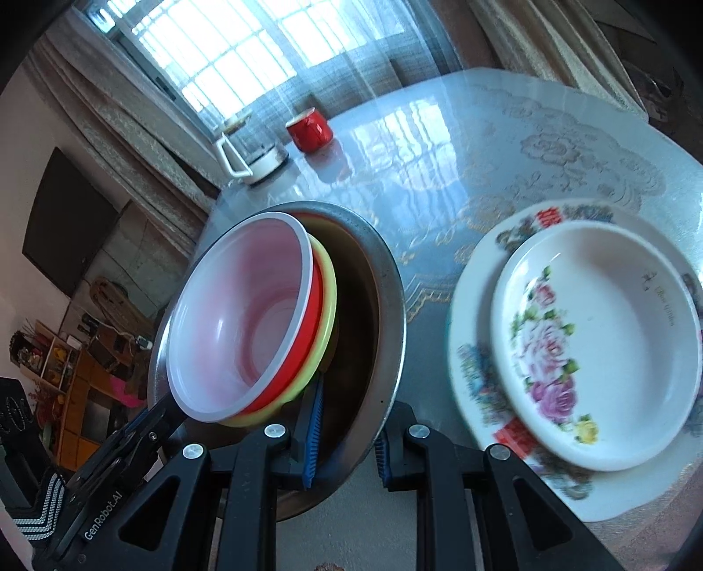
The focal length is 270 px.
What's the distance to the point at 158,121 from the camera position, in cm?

Somewhere near 63.5 centimetres.

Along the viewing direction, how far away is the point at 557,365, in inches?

4.4 inches, roughly.

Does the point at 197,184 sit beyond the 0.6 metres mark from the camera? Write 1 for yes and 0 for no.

1

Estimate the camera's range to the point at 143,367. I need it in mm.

Roughly 1308 millimetres.

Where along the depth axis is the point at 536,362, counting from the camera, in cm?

Maybe 11.7 centimetres.

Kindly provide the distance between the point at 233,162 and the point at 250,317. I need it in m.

Roughly 0.509 metres in a straight line.

